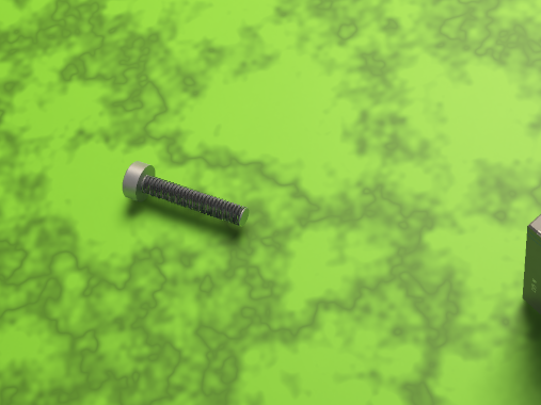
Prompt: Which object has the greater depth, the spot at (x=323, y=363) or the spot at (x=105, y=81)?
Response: spot at (x=105, y=81)

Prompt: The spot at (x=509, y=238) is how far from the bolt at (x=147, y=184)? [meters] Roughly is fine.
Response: 0.17

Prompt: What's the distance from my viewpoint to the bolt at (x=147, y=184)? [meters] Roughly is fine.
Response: 0.57

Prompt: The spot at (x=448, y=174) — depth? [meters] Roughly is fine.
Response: 0.56

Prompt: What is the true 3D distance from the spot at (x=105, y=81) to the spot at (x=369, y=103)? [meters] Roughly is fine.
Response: 0.14

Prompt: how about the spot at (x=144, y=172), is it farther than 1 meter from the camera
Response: Nope.

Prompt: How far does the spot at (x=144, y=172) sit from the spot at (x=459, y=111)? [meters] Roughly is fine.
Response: 0.16

